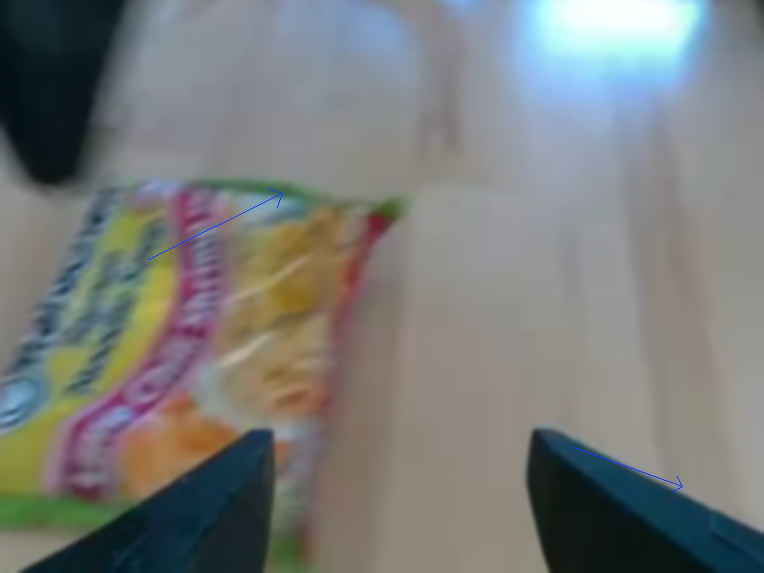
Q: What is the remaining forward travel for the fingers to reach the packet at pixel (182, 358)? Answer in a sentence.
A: Only counting the approach direction, the packet at pixel (182, 358) is forward of the fingertip plane by 8.5 centimeters.
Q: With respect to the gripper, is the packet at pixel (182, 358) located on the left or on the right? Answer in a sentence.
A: Relative to the end effector, the packet at pixel (182, 358) falls on the left.
